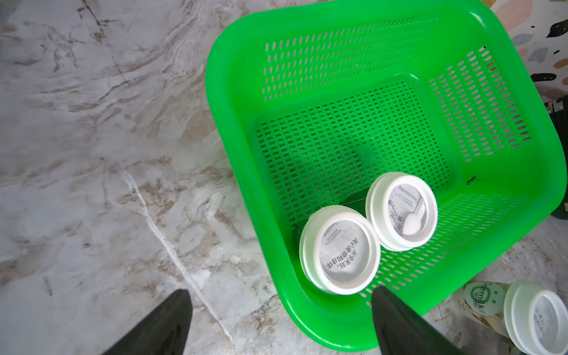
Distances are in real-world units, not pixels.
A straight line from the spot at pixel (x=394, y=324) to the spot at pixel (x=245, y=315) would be 181 mm long.
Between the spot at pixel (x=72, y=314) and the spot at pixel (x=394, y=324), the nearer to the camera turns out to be the spot at pixel (x=394, y=324).
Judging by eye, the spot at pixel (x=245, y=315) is 214 mm from the camera.
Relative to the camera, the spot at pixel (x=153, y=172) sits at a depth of 217 mm.
